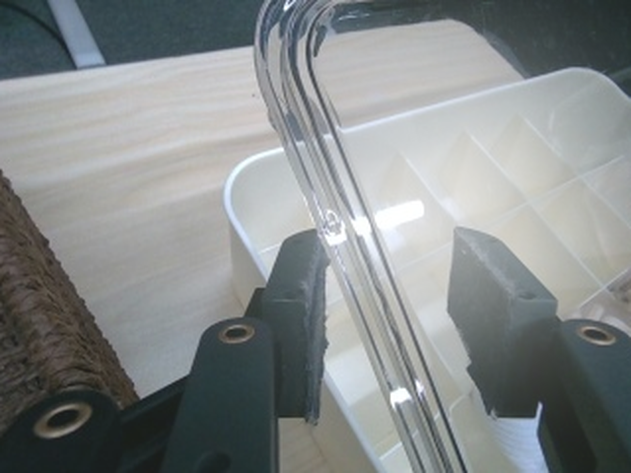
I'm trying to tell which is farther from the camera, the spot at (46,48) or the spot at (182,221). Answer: The spot at (46,48)
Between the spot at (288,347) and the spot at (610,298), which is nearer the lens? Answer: The spot at (288,347)
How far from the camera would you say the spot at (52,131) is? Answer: 0.271 m
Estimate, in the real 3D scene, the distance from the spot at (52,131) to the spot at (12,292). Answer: 0.209 m
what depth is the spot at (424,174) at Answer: 0.274 m
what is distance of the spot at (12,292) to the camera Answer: 0.099 m
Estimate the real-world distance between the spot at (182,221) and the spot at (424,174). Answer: 0.153 m
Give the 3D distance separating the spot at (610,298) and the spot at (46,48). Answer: 1.448 m
